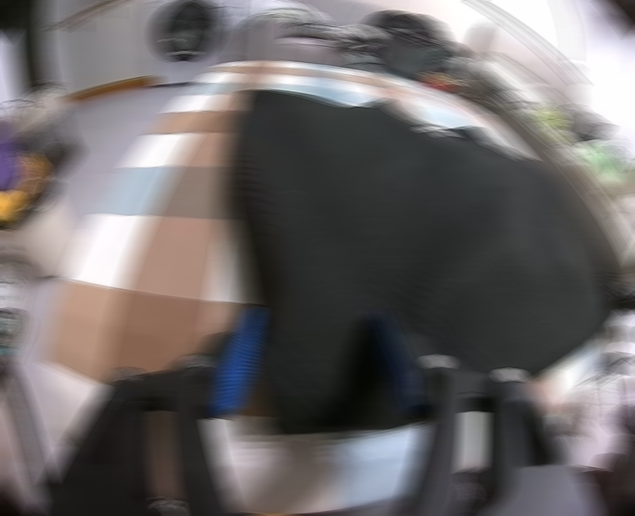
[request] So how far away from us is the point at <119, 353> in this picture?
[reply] 109 mm
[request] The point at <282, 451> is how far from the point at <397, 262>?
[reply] 118 mm
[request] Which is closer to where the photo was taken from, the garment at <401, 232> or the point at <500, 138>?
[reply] the garment at <401, 232>
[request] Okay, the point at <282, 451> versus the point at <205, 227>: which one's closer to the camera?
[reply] the point at <282, 451>
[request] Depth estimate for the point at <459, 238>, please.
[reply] 161 mm
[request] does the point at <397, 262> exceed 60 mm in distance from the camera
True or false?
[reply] true
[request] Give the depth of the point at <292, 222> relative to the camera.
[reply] 144 mm
